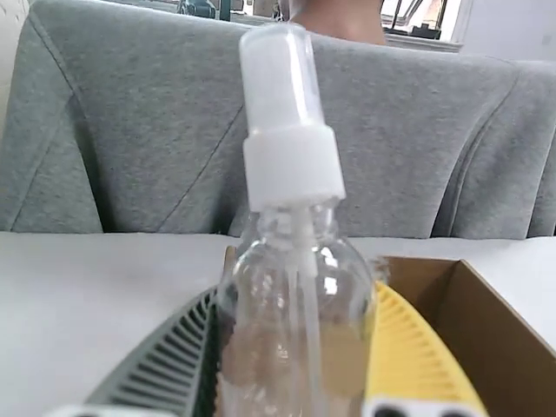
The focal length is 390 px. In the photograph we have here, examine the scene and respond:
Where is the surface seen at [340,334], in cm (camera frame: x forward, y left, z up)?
(9.6, -1.5, -3.0)

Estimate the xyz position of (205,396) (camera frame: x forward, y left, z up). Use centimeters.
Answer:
(8.4, 1.6, -4.0)

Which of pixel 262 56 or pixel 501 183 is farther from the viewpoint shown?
pixel 501 183

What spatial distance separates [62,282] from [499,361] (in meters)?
0.285

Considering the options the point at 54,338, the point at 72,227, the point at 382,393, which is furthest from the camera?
the point at 72,227

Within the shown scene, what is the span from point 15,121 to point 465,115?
1.228ft

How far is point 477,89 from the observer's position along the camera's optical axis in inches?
13.45

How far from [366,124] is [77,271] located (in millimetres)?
259

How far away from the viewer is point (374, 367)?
86 mm

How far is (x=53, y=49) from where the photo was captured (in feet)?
0.941

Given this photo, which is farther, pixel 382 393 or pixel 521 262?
pixel 521 262

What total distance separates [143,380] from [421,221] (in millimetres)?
360

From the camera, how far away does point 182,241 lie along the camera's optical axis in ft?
1.159

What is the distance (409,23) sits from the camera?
2.242 meters

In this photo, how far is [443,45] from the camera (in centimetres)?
220.6

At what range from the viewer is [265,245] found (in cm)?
10.0

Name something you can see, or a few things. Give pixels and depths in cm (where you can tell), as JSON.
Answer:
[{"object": "grey sofa", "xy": [131, 130], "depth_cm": 31.8}, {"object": "upright clear bottle", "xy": [291, 340]}]

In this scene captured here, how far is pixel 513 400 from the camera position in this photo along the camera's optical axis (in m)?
0.198
